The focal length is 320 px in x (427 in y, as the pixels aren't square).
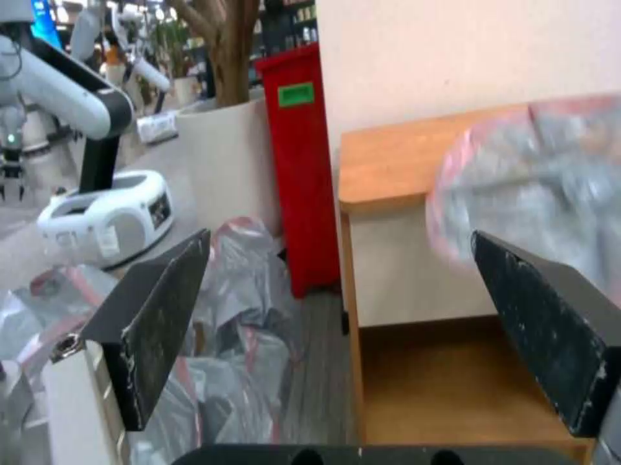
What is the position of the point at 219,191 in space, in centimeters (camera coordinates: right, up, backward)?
(-29.3, 9.6, -103.5)

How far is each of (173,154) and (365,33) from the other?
10.760 ft

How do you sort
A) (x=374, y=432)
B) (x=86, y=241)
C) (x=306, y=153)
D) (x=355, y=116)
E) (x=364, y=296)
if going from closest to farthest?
(x=364, y=296)
(x=374, y=432)
(x=355, y=116)
(x=306, y=153)
(x=86, y=241)

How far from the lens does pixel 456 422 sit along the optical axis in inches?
23.06

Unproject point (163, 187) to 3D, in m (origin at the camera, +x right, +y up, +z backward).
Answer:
(-0.759, 0.169, -1.653)

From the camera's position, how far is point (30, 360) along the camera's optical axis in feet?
1.258

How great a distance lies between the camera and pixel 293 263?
3.415 feet

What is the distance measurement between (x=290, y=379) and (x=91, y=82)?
1395 mm

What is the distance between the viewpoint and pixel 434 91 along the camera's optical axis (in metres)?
0.679

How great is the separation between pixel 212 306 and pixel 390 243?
21.62 inches

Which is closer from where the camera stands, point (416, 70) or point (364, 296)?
point (364, 296)

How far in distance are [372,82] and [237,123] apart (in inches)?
17.86

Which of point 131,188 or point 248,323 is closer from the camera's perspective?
point 248,323

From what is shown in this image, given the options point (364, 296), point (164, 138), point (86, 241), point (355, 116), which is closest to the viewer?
point (364, 296)

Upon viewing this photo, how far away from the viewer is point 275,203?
3.643 feet

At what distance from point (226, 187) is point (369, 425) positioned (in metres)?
0.686

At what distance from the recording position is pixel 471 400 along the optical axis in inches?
24.11

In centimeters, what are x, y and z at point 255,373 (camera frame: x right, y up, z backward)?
(-12.1, -24.1, -71.4)

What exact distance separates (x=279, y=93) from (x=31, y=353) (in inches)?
26.41

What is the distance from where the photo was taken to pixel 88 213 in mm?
1386

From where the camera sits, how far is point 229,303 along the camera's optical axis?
0.789 meters

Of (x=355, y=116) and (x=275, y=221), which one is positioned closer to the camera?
(x=355, y=116)

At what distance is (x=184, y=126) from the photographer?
102.0cm
